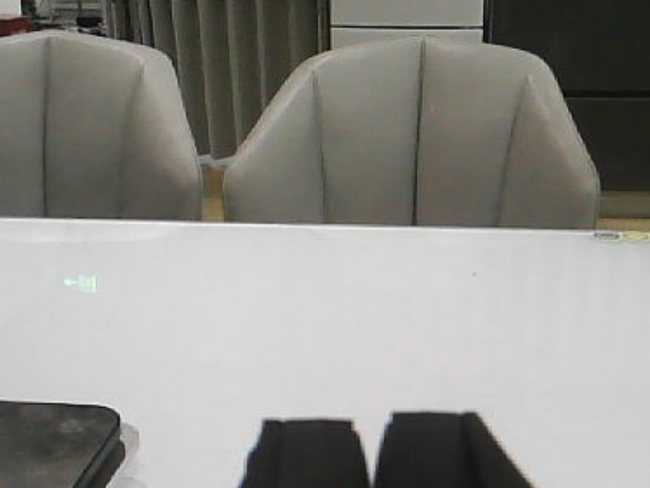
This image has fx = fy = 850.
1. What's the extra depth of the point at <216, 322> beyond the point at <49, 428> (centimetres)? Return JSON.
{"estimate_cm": 21.5}
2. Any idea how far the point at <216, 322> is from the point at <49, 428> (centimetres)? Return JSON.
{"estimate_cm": 22.6}
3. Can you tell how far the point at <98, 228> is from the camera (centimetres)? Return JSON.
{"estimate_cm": 90.3}
